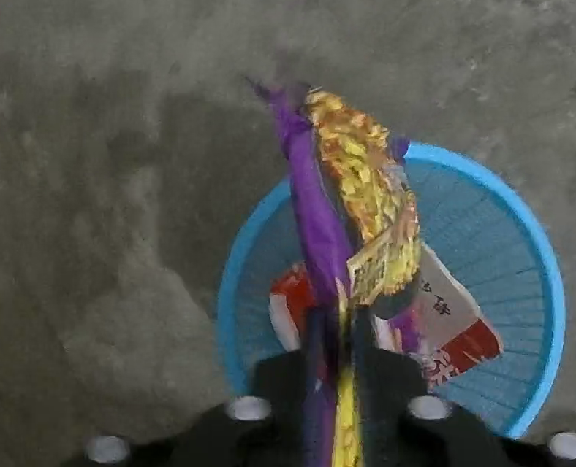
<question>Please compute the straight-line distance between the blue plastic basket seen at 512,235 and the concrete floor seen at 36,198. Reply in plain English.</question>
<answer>Roughly 21.2 inches.</answer>
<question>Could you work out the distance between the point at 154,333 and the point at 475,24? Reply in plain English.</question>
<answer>Roughly 24.0 inches.</answer>
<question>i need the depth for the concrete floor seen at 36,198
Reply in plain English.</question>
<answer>About 20.4 inches.</answer>
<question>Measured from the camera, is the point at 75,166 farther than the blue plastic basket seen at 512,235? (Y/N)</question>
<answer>Y</answer>
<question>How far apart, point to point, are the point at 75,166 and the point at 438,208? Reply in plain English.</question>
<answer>17.2 inches</answer>
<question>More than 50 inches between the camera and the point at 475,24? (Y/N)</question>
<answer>N</answer>
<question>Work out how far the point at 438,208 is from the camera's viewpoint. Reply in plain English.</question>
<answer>I'd say 13.6 inches.</answer>
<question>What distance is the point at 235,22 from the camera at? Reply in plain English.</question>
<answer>It's 22.5 inches away.</answer>
